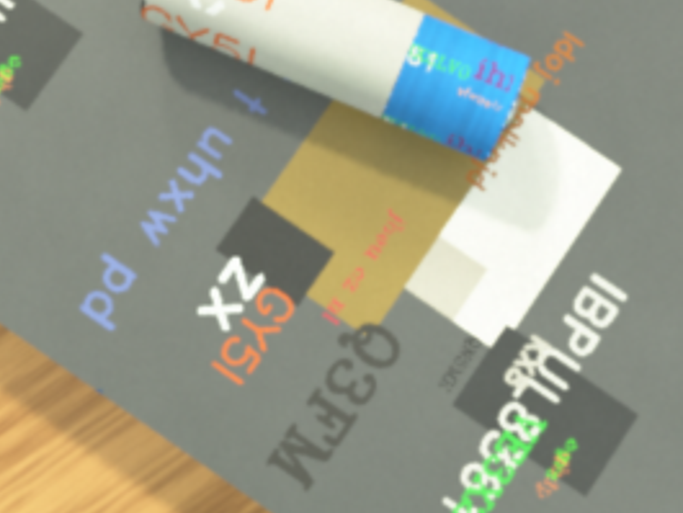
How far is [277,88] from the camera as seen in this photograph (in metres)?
0.27

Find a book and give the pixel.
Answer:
(346,274)

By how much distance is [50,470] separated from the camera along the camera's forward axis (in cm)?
29.1

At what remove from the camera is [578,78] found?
27.5cm

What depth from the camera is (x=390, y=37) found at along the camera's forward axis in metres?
0.25

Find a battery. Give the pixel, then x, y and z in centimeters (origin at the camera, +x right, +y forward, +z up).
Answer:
(333, 37), at (-0.1, 25.3, 3.9)
